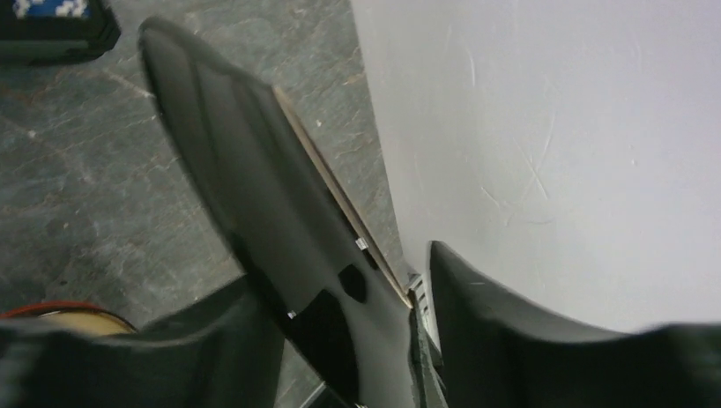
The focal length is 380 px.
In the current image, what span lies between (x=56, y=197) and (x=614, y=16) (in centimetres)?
62.2

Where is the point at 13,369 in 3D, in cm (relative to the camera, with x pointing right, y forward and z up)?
(-2.9, 3.3, -1.4)

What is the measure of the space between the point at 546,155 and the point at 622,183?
0.353ft

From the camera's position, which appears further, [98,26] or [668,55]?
[668,55]

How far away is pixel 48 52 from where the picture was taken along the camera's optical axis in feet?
0.81

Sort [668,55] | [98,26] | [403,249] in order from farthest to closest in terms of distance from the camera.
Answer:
[403,249] > [668,55] > [98,26]

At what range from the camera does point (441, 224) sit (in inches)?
27.41

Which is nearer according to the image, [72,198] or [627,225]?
[72,198]

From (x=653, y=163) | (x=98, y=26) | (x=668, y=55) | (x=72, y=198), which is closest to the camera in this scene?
(x=98, y=26)

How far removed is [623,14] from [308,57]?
40.6cm

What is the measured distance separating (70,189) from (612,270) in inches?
26.57

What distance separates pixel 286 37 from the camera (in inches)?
19.19

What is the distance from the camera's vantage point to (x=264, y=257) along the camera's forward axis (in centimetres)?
9.9

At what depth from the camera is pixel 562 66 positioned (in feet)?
1.69

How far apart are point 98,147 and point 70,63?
2.51 inches

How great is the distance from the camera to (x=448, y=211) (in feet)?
2.23

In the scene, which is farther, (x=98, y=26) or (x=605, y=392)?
(x=98, y=26)

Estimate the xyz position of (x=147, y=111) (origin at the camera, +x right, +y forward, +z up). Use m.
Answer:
(-0.190, 0.344, 0.083)

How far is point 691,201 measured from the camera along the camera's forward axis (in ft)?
1.60

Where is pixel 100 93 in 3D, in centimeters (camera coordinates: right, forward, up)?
(-21.2, 31.4, 9.0)

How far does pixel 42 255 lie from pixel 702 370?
14.19 inches

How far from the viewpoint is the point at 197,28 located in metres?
0.39

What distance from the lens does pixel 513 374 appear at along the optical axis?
0.06m
